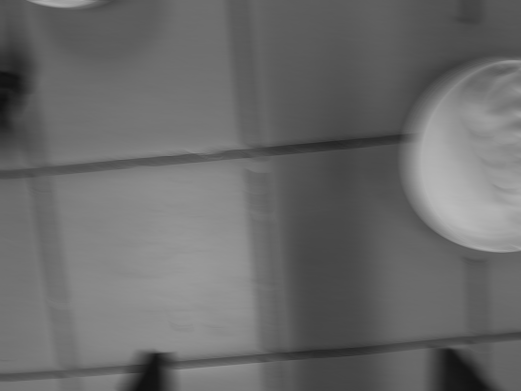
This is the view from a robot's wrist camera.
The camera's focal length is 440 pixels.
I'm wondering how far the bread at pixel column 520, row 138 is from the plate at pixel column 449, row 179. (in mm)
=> 79
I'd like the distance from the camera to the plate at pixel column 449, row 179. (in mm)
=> 478
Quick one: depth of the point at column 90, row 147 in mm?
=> 483
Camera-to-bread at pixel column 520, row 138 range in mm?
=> 429
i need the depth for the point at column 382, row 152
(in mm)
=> 479
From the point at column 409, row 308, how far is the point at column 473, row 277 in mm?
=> 80
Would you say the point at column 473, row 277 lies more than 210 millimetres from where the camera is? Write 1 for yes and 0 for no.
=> 1
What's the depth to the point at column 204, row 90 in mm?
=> 474
